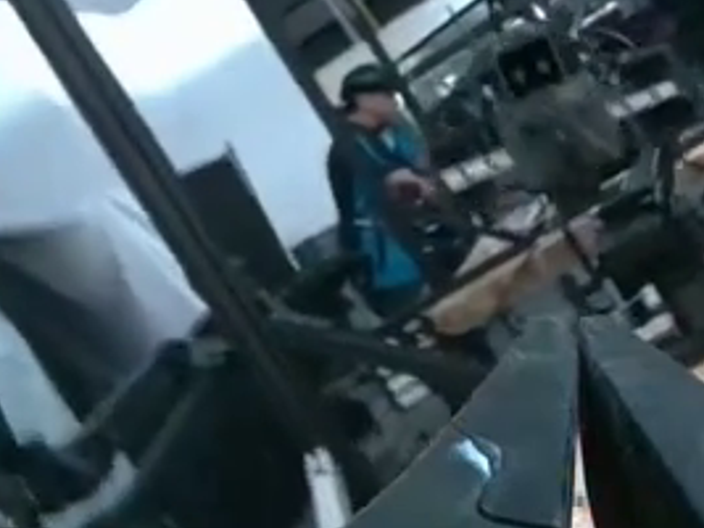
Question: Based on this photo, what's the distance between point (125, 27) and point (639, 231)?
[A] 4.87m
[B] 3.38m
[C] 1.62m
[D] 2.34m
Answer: [B]

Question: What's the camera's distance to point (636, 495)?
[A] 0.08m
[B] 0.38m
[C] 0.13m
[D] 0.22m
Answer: [A]

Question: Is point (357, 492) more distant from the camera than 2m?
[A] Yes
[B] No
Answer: [B]

